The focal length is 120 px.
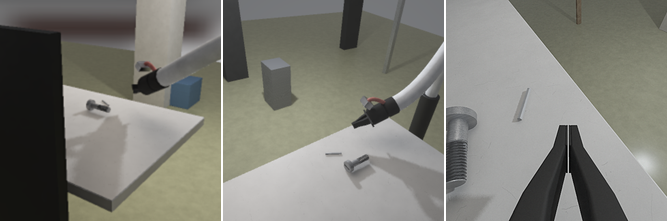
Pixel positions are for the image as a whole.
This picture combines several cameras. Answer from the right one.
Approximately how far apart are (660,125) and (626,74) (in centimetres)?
58.5

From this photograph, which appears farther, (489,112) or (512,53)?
(512,53)

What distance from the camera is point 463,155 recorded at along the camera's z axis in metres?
0.141

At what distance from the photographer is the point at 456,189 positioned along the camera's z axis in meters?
0.141

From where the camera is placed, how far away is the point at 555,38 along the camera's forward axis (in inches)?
70.59

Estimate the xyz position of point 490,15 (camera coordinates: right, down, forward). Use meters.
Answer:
(-0.223, -0.325, 0.440)

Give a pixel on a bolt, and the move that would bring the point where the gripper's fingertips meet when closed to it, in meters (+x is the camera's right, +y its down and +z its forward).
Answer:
[455, 144], offset (-0.116, 0.018, 0.057)

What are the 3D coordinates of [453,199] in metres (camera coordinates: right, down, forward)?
(-0.105, 0.092, 0.136)

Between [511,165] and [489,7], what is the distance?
615 mm

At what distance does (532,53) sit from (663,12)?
266.5cm

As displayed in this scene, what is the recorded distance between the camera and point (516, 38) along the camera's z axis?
12.48 inches

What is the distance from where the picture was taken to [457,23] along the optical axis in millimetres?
438

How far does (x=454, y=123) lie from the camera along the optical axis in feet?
0.510

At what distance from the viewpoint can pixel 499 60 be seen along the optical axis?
271 millimetres

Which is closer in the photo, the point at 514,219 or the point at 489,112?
the point at 514,219

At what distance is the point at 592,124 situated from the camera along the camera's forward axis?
0.153 metres

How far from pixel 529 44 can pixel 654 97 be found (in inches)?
45.06
